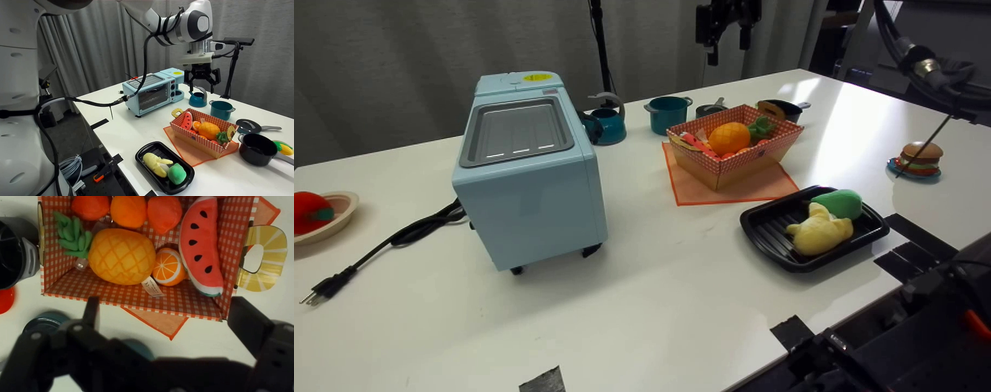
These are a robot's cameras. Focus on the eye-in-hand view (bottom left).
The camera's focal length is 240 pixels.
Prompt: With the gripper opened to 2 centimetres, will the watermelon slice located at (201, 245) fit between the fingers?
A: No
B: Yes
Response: A: No

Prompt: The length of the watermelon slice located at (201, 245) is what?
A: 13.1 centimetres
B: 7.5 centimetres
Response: A: 13.1 centimetres

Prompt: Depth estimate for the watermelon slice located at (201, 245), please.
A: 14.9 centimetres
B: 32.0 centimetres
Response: B: 32.0 centimetres

